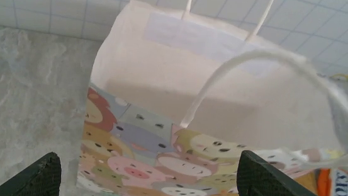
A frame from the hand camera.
What is the separation between the fingertips and the bag at (197, 91)? In inches, please. Round it. Just the number.
10

